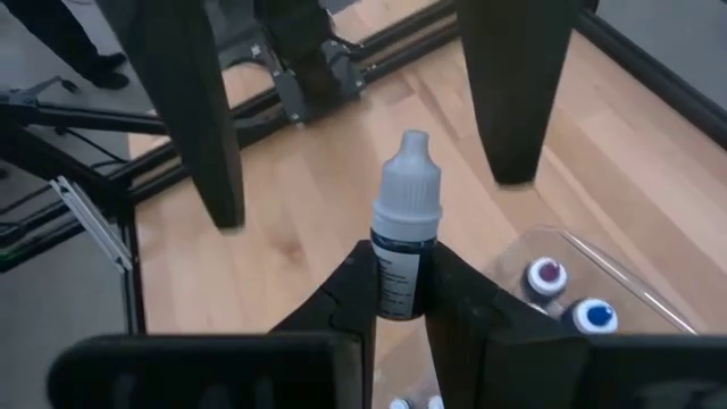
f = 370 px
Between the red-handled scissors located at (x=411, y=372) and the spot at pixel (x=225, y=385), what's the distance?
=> This photo doesn't show any red-handled scissors.
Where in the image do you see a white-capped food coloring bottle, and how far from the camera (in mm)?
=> (x=402, y=231), 92 mm
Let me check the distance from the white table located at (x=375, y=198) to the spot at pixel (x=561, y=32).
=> I can't answer that: there isn't a white table in the photo.
